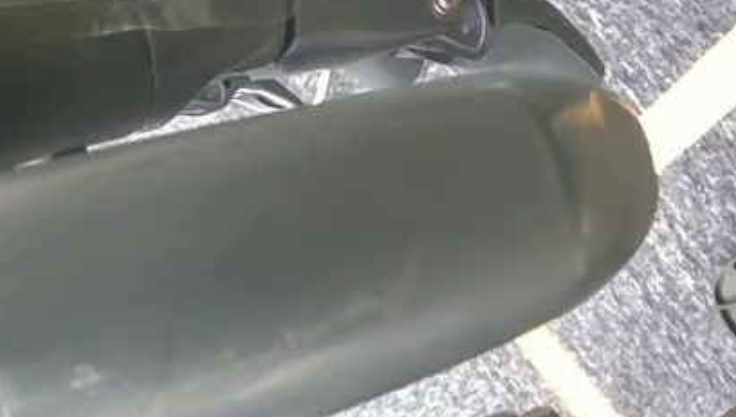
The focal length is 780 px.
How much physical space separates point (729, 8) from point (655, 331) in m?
0.276

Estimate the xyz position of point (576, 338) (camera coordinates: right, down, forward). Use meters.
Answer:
(0.201, 0.126, 0.738)

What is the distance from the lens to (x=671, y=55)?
0.617m

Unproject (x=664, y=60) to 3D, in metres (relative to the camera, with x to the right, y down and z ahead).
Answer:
(0.233, -0.115, 0.621)

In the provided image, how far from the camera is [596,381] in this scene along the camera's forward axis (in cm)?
73.7

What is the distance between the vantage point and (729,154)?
1.993 ft

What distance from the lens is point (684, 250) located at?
649 mm

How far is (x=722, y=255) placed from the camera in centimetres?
62.9

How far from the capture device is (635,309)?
27.27 inches

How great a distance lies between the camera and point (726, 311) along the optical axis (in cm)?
62.4

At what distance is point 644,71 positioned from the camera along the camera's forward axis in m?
0.633

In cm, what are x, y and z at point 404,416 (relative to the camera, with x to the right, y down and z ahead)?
(4.4, 25.0, 91.6)

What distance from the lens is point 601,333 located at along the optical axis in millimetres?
720
